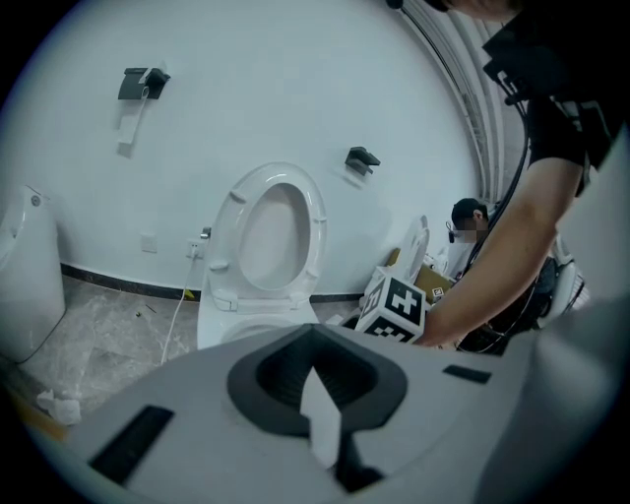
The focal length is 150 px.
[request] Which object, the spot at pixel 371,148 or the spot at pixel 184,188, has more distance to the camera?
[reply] the spot at pixel 371,148
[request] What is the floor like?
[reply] The floor is grey with a marbled, stone-like look.
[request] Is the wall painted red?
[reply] No, the wall is a plain pale colour.
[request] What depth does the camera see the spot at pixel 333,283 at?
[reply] 1199 millimetres
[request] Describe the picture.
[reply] A fisheye view from a gripper shows a white toilet with its seat raised against a pale wall, with dark holders above, a white fixture at the left, and people at the right beside a cube with black-and-white markers.
